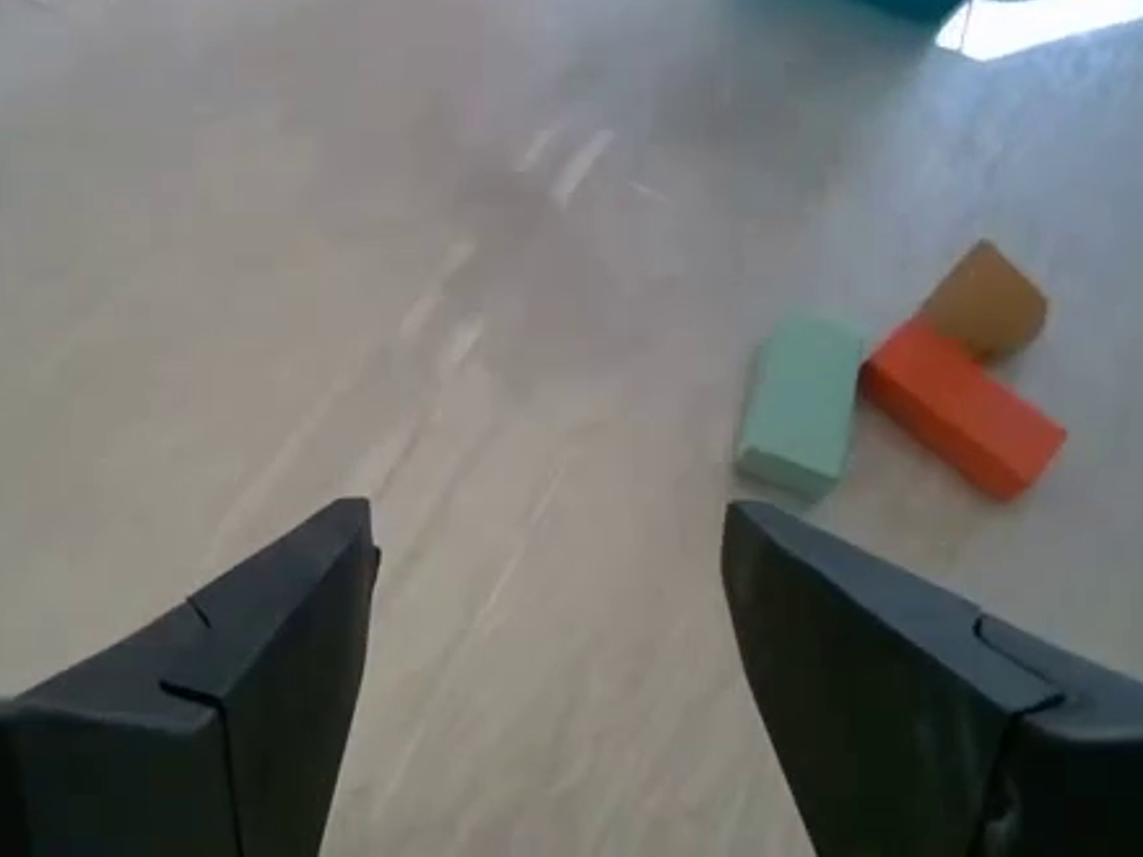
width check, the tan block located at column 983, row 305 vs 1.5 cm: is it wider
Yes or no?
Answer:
Yes
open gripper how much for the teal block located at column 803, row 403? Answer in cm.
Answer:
3.2 cm
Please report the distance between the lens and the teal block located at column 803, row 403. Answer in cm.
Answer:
26.1 cm
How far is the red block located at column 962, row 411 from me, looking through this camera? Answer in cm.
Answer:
26.5 cm
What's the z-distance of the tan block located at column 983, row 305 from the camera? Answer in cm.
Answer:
27.6 cm
